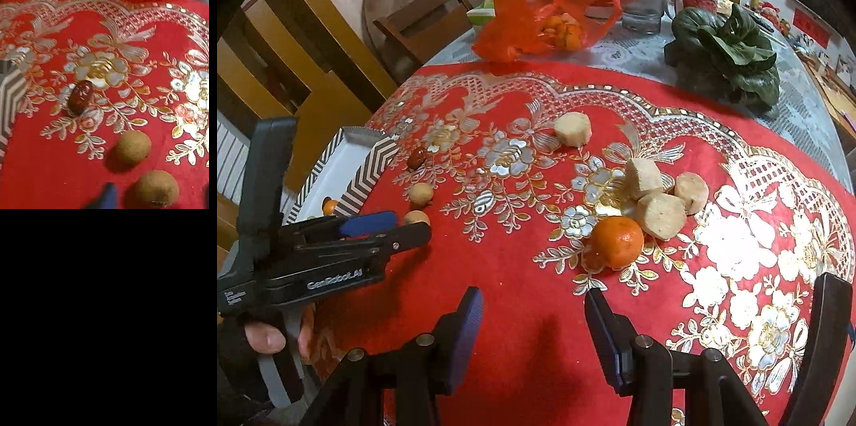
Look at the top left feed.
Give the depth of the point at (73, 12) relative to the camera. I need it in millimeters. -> 250
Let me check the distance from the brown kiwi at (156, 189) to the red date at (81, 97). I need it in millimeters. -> 93
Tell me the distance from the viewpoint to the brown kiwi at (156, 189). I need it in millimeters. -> 108
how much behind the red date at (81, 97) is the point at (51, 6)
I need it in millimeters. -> 107
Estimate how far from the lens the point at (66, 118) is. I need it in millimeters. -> 169
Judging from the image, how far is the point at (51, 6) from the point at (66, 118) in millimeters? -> 197
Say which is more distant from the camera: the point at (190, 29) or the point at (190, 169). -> point at (190, 29)
